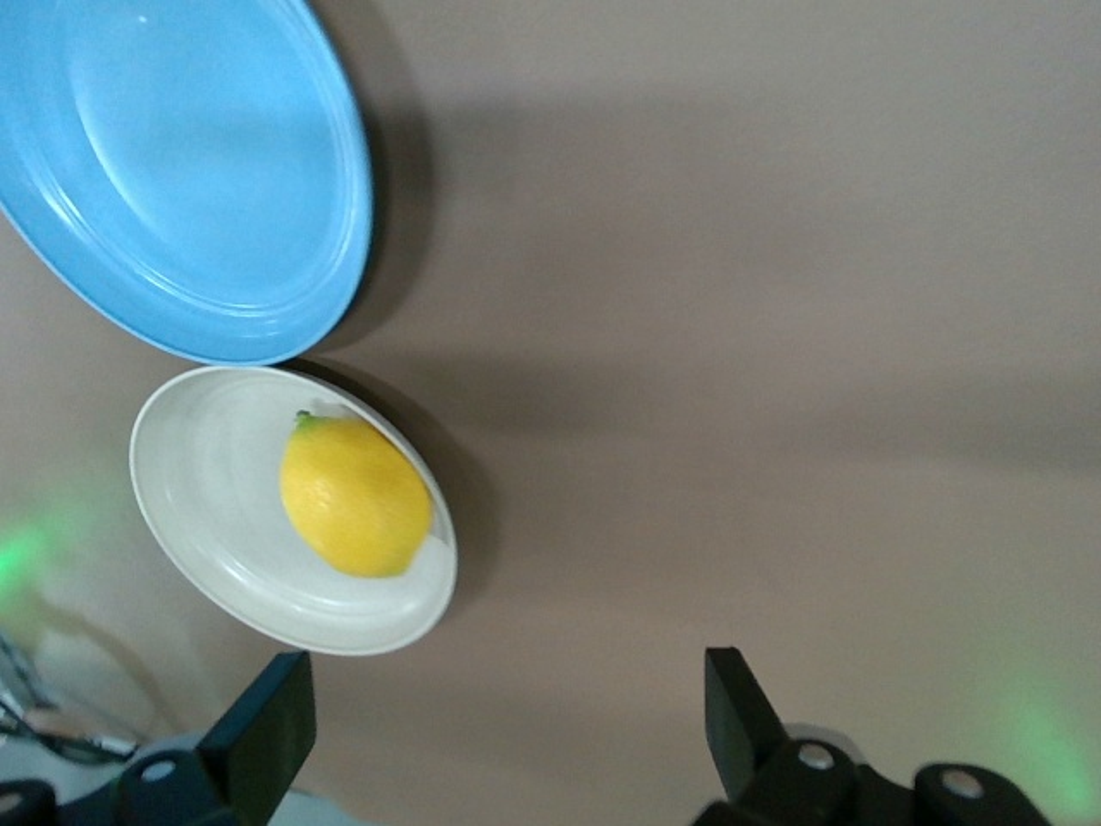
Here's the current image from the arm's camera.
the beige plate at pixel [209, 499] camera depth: 40.4 centimetres
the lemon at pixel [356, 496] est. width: 8.5 centimetres
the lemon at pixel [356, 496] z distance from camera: 31.0 centimetres
